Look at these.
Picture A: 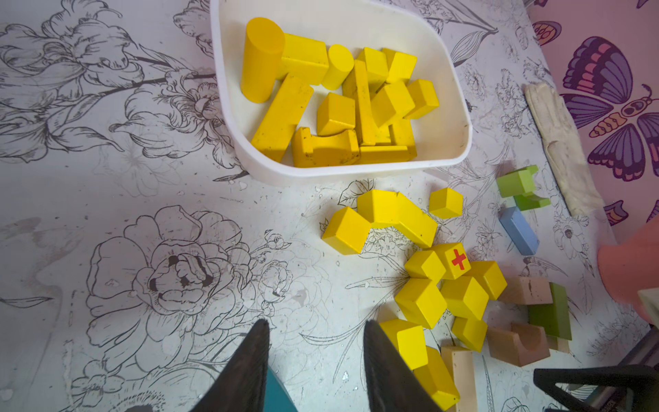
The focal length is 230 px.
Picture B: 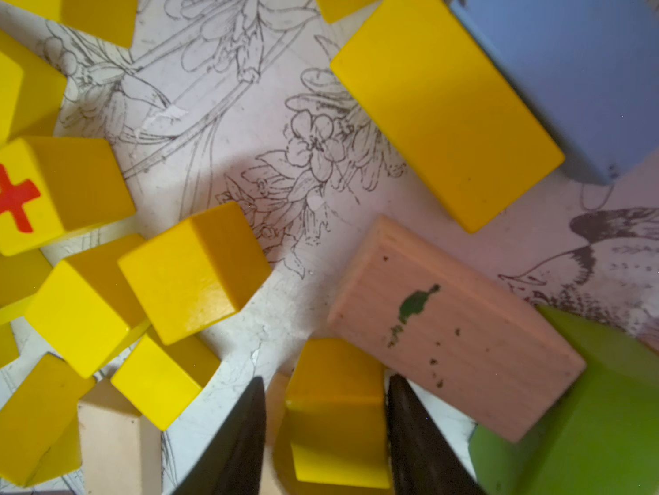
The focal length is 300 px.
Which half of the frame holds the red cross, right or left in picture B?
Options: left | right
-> left
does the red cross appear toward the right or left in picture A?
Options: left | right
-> right
